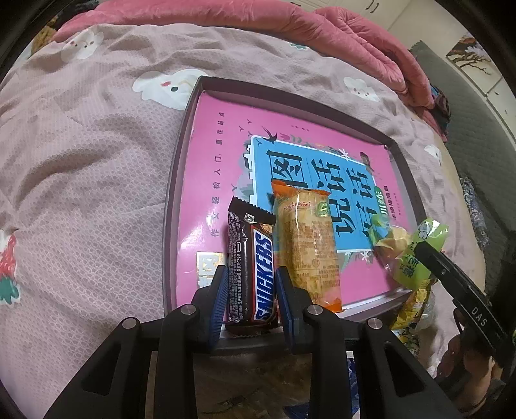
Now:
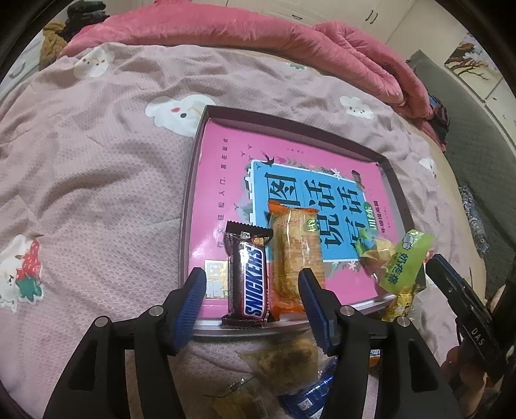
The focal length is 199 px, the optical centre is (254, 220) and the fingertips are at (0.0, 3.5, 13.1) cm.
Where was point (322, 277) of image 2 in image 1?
[336, 271]
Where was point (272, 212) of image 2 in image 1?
[277, 194]
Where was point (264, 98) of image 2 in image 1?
[264, 73]
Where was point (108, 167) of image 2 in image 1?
[86, 146]
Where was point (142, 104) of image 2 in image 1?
[129, 79]
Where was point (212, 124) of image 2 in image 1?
[206, 97]
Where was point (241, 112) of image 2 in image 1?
[239, 84]
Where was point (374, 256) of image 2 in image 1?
[390, 245]
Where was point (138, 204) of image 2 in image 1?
[118, 186]
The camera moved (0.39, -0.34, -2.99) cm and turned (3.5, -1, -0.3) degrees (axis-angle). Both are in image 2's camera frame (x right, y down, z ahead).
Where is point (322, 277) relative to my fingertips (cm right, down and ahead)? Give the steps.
Same point in image 1: (336, 271)
Lens distortion: too large to triangulate
Estimated depth ≈ 15.7 cm
Right of the camera ≈ 5.7 cm
Down from the camera ≈ 4.8 cm
Offset = (right, down, depth) − fingertips = (5.7, 4.8, 15.7) − (0.0, 3.5, 13.1) = (5.7, 1.3, 2.6) cm
Would the fingertips close on that exact spot? no
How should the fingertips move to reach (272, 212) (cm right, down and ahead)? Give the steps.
Same point in image 1: (277, 194)
Lens distortion: small
Without the rotation = (277, 194) rotated by (-3.5, 1, 0.3) degrees = (280, 206)
Shift in x = 280 − 272 = 8 px, too small to triangulate
Estimated depth ≈ 18.3 cm
Right of the camera = (x − centre x) × depth ÷ focal length = (272 − 254) × 18.3 ÷ 199 = 1.7 cm
Down from the camera = (y − centre y) × depth ÷ focal length = (212 − 220) × 18.3 ÷ 199 = -0.7 cm
Offset = (right, down, depth) − fingertips = (1.7, -0.7, 18.3) − (0.0, 3.5, 13.1) = (1.7, -4.2, 5.2) cm
Would the fingertips close on that exact spot? no
